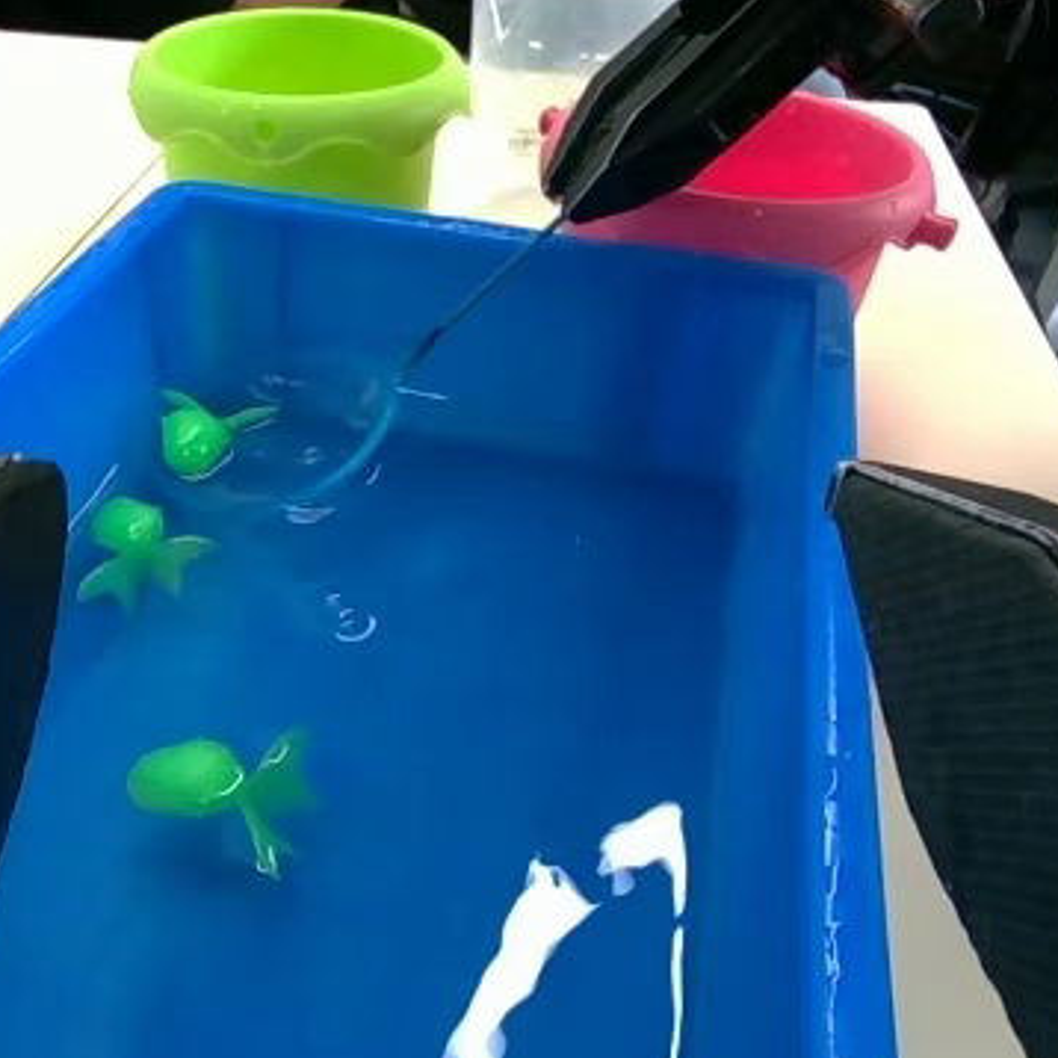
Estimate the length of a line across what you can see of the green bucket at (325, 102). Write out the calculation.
Actual size ≈ 10.3 cm
Edge pixels: (131, 78), (445, 118)
Size in pixels = √((445 − 131)² + (118 − 78)²) = 317 px
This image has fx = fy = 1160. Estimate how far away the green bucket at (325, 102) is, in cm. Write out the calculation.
Depth = focal length × actual size ÷ size in pixels = 1160 × 10.3 ÷ 317 = 37.7 cm
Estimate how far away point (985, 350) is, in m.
0.43
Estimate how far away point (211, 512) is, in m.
0.33
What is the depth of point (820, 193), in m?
0.34
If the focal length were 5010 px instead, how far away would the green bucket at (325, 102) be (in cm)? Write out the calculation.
Depth = focal length × actual size ÷ size in pixels = 5010 × 10.3 ÷ 317 = 162.8 cm
